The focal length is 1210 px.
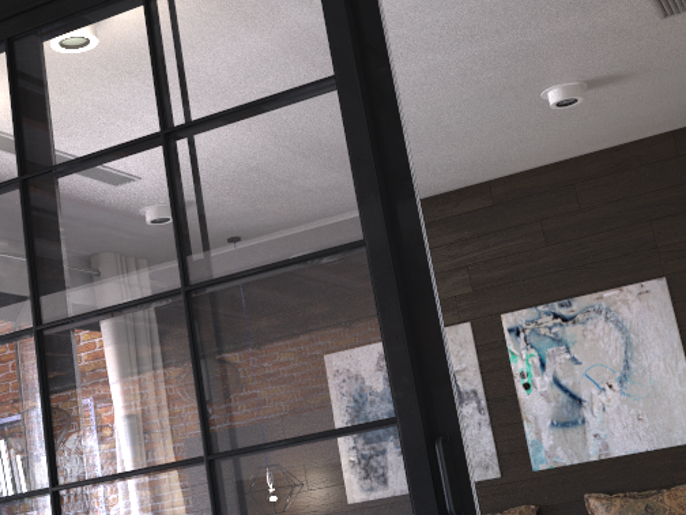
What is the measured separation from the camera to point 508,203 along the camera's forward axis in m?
6.86

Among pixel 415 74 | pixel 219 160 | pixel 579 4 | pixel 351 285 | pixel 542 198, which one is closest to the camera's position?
pixel 351 285

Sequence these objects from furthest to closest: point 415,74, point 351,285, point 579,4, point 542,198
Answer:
point 542,198, point 415,74, point 579,4, point 351,285

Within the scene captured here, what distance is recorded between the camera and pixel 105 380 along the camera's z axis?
2790mm

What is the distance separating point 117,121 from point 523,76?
2.78m

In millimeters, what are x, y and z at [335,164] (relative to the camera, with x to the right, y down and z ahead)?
(-16, -204, 2621)

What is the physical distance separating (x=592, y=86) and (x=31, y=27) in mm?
3220

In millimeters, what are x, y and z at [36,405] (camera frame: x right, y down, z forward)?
(-723, 346, 2861)

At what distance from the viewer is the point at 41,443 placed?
284 cm

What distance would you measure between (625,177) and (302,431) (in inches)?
174

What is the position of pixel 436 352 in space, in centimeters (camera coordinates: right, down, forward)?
(19, 19, 251)

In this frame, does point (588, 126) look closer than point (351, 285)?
No

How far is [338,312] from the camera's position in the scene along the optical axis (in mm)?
2573

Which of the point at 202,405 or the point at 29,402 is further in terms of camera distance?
the point at 29,402

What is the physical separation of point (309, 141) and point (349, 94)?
137 mm

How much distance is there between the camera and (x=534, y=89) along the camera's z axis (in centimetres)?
546

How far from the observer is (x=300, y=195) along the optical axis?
265cm

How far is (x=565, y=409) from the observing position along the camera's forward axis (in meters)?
6.58

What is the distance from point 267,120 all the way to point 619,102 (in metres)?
3.56

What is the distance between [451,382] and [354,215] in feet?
1.33

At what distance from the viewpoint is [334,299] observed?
2.58 metres

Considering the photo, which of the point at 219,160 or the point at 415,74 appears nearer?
the point at 219,160

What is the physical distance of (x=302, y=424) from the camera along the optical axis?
8.45ft
